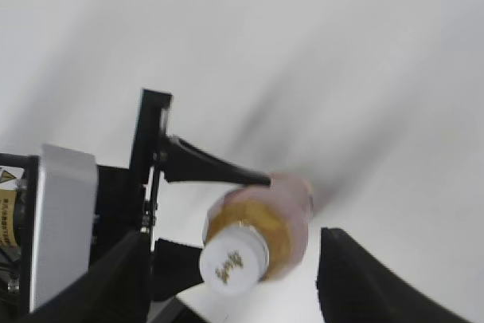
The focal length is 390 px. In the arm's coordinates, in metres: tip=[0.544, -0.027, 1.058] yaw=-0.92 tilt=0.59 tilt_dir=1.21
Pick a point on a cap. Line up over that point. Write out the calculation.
Cap: at (233, 258)
Where the gripper would land: (297, 231)
Error right in the image ≈ -0.021 m
Error up in the image ≈ -0.010 m
Image right, in the arm's axes = (cos(yaw), sin(yaw)) = (cos(-0.92), sin(-0.92)) = (0.606, -0.796)
Image up, in the arm's axes = (-sin(yaw), cos(yaw)) = (0.796, 0.606)
Move = error right · image right + error up · image up = -0.021 · (0.606, -0.796) + (-0.010) · (0.796, 0.606) = (-0.021, 0.011) m
New position = tip + move = (0.544, -0.027) + (-0.021, 0.011) = (0.523, -0.016) m
Distance to move = √((-0.021)² + 0.011²) = 0.024 m
Lined up already (within 0.02 m)? 0.024 ≥ 0.02, so no
